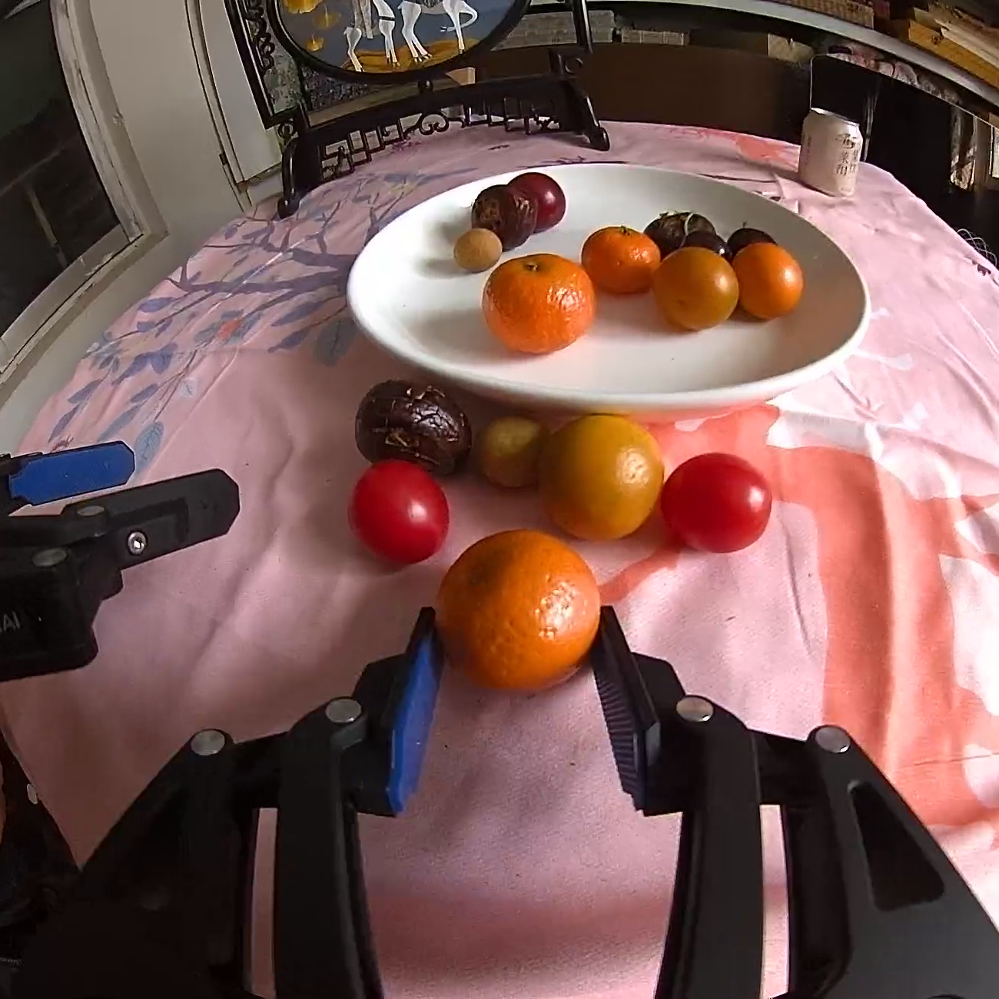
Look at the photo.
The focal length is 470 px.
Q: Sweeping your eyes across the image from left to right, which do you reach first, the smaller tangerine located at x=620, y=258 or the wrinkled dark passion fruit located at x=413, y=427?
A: The wrinkled dark passion fruit
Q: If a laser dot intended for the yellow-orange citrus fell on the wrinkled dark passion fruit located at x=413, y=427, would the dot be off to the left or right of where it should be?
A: Left
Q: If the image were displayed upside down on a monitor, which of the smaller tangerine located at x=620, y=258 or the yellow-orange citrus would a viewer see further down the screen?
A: The smaller tangerine
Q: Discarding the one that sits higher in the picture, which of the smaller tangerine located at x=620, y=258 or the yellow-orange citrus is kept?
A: The yellow-orange citrus
